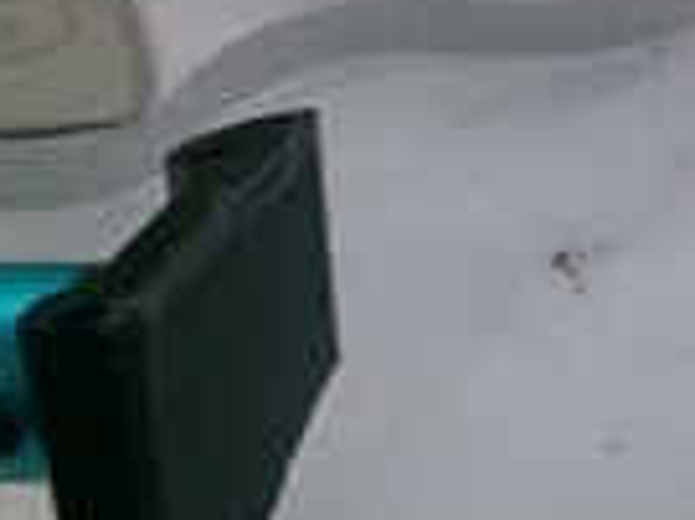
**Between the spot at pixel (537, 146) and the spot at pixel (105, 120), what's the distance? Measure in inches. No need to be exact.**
4 inches

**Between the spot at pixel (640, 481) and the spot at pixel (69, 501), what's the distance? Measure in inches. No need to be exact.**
5 inches

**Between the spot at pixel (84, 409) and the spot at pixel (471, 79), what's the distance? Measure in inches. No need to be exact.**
8 inches

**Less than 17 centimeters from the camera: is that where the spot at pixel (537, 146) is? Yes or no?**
no

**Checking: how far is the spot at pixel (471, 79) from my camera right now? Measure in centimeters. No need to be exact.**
26 centimeters

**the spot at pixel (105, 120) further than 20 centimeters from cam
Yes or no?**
yes

